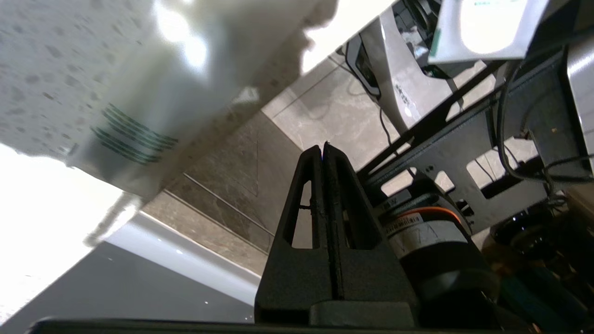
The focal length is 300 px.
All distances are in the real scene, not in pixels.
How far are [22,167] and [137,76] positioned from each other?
7.6 centimetres

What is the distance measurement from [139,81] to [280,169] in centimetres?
88.8

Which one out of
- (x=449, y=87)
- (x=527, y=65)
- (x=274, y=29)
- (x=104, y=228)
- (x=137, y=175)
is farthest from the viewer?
(x=449, y=87)

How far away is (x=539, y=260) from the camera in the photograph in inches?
59.27

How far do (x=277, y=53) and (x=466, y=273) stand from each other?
7.84 inches

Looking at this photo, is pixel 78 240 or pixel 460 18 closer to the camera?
pixel 460 18

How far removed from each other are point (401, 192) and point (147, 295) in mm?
579

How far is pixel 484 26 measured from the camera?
0.361 feet

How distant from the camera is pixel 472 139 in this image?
0.780 feet

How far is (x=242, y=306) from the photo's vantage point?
71.4cm

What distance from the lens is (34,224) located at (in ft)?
0.482

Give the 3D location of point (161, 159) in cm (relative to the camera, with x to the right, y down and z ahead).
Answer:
(-5.3, -0.4, 11.7)

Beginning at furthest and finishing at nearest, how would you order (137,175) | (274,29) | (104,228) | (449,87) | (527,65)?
(449,87), (527,65), (104,228), (137,175), (274,29)

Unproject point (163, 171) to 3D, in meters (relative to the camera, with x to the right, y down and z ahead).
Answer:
(-0.056, 0.001, 0.125)

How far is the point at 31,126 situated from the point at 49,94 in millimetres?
18

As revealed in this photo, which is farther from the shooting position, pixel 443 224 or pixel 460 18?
pixel 443 224

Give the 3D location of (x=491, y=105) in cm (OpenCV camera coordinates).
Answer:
(14.4, -4.9, 22.2)

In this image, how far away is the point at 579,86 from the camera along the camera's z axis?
0.207m

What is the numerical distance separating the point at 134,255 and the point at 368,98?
930mm

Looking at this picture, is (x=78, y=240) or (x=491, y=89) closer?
(x=78, y=240)

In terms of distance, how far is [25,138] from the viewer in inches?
4.66

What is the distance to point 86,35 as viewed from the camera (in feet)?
0.324

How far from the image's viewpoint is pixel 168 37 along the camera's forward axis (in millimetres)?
92
